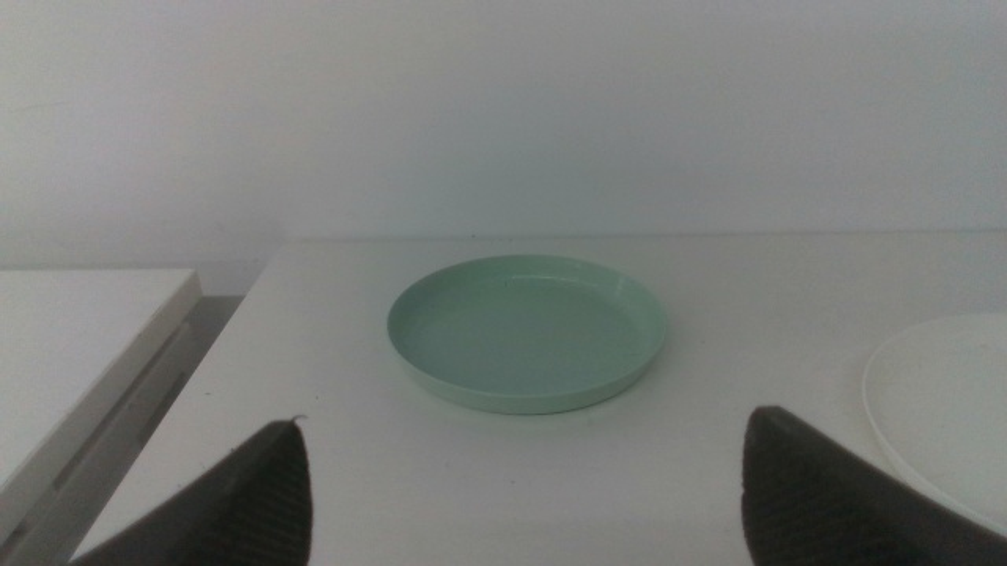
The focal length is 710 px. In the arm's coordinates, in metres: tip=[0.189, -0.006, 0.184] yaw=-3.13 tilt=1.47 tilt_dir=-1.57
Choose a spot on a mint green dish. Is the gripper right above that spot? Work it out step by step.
Mint green dish: at (527, 334)
Where the gripper would land: below the picture
Offset right in the picture ≈ 0.015 m
Offset up in the picture ≈ 0.317 m
Picture right, in the arm's axes = (cos(yaw), sin(yaw)) = (cos(-3.13), sin(-3.13)) = (-1.000, -0.012)
Picture up, in the arm's axes = (-sin(yaw), cos(yaw)) = (0.012, -1.000)
Move = offset right × picture right + offset up × picture up = 0.015 × (-1.000, -0.012) + 0.317 × (0.012, -1.000) = (-0.011, -0.317) m
Goal = tip + move = (0.189, -0.006) + (-0.011, -0.317) = (0.178, -0.323) m
Distance to move = √((-0.011)² + (-0.317)²) = 0.317 m
Lined up (within 0.02 m)? 0.317 ≥ 0.02, so no
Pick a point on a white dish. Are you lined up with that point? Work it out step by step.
White dish: at (944, 417)
Where the gripper would land: below the picture
Offset right in the picture ≈ 0.240 m
Offset up in the picture ≈ 0.216 m
Picture right, in the arm's axes = (cos(yaw), sin(yaw)) = (cos(-3.13), sin(-3.13)) = (-1.000, -0.012)
Picture up, in the arm's axes = (-sin(yaw), cos(yaw)) = (0.012, -1.000)
Move = offset right × picture right + offset up × picture up = 0.240 × (-1.000, -0.012) + 0.216 × (0.012, -1.000) = (-0.237, -0.219) m
Goal = tip + move = (0.189, -0.006) + (-0.237, -0.219) = (-0.048, -0.225) m
Distance to move = √((-0.237)² + (-0.219)²) = 0.323 m
Lined up (within 0.02 m)? 0.323 ≥ 0.02, so no
